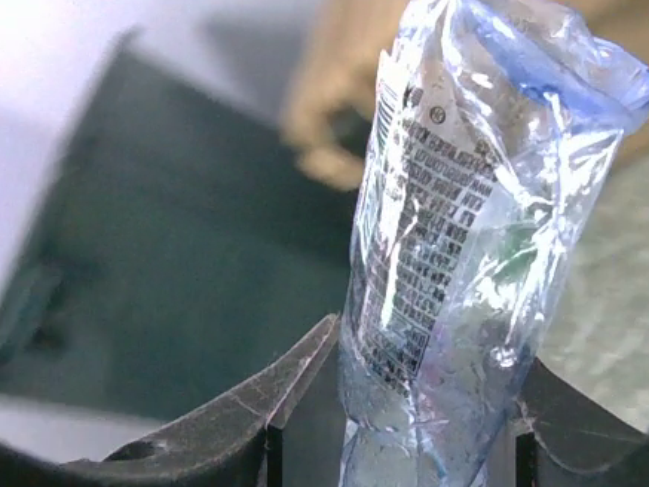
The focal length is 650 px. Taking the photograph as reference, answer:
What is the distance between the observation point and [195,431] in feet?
0.281

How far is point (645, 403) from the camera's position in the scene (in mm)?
366

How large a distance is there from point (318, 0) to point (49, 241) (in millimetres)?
351

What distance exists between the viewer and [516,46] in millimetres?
87

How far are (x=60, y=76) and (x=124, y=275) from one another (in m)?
0.452

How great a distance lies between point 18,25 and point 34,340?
0.433 metres

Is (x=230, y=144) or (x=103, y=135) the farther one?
(x=230, y=144)

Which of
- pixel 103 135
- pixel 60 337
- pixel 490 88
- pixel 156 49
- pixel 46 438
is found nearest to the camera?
pixel 490 88

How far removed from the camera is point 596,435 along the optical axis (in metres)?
0.073

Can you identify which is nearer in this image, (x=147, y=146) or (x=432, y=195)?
(x=432, y=195)

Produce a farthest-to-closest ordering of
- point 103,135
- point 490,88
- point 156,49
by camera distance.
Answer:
point 156,49, point 103,135, point 490,88

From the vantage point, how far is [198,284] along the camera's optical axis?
0.535 meters

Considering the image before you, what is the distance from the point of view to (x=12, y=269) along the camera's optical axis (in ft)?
1.635

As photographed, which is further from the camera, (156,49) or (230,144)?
(156,49)

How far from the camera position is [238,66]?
777 millimetres

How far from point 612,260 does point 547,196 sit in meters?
0.381

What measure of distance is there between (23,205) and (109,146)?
19.61 inches

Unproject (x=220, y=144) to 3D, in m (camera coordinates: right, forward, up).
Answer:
(-0.089, 0.601, 0.088)

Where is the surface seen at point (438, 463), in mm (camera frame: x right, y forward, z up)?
(21, 115, -40)

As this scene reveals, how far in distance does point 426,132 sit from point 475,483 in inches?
2.65

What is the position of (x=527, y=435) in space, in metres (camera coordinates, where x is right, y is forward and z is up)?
(0.026, 0.079, -0.025)

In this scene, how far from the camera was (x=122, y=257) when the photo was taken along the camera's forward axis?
508 mm

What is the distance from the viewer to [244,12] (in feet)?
2.302
